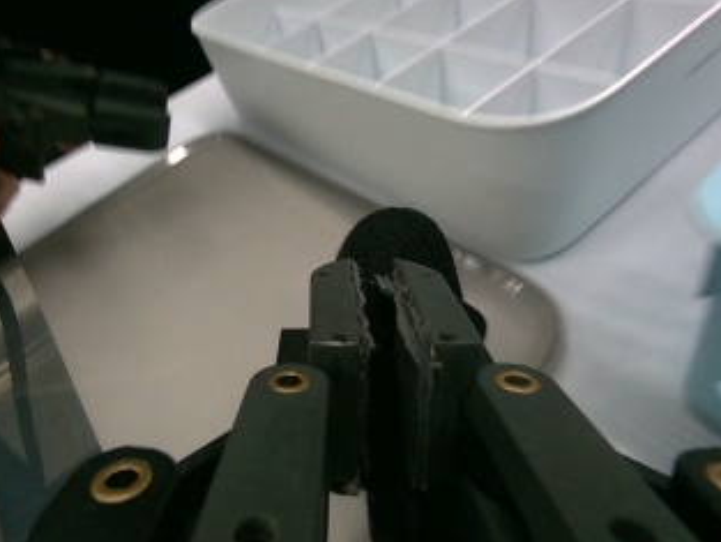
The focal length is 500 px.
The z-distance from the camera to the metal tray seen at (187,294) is 269 mm.
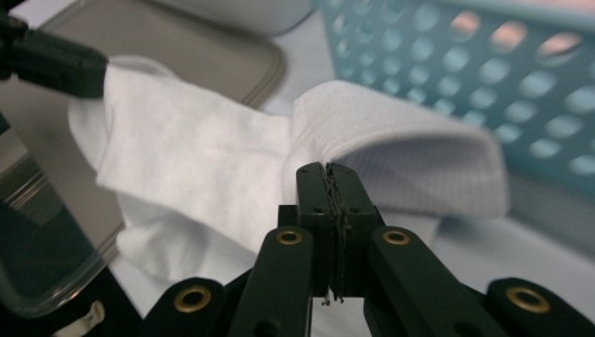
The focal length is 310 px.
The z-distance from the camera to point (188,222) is 167 mm.
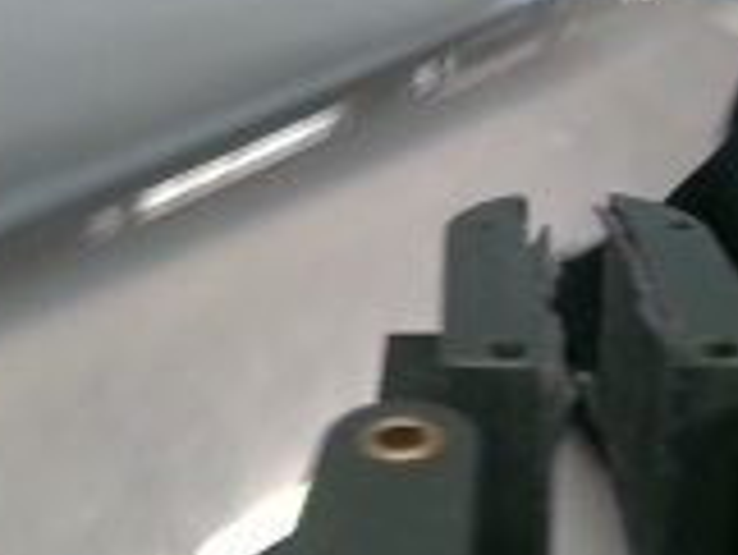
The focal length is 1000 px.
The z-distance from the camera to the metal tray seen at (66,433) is 155 mm.
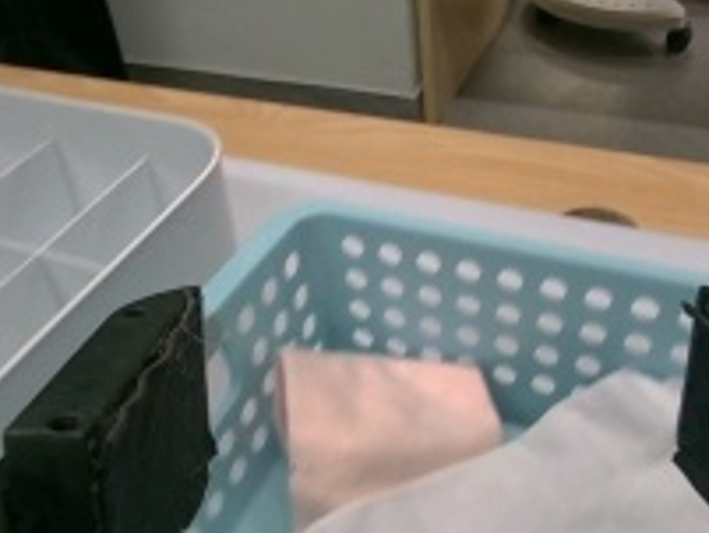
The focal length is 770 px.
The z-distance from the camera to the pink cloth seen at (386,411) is 270 mm.
